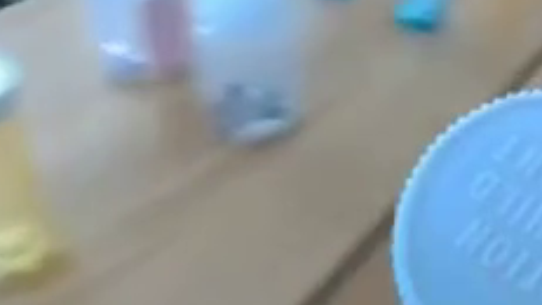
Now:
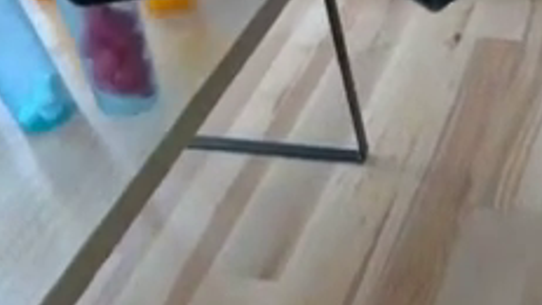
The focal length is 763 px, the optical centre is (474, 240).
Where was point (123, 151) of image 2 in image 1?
[489, 68]
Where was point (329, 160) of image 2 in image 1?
hidden
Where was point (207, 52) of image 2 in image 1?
out of view
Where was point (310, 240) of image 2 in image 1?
hidden
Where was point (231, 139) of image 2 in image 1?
hidden
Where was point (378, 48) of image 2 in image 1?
out of view
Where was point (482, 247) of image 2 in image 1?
out of view
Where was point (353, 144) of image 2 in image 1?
out of view
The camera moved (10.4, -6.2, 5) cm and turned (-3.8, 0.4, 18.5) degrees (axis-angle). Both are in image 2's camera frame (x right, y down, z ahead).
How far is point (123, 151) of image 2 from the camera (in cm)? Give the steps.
Match in image 1: (489, 68)
Lens distortion: small
With the camera's turn undone = (489, 68) rotated by (3.8, -0.4, -18.5) degrees = (419, 20)
Shift in x = 419 - 123 = 296 px
Pixels from centre = 419 - 474 = -55 px
Depth = (focal length · move right - pixels from centre · move ahead) / shift = (763 · 10.4 - (-55) · 5) / 296 = (7935.2 - (-275)) / 296 = 8210.2 / 296 = 27.7 cm
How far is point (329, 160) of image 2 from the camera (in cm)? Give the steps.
Match in image 1: hidden, so can't triangulate
Depth ≈ 48.5 cm
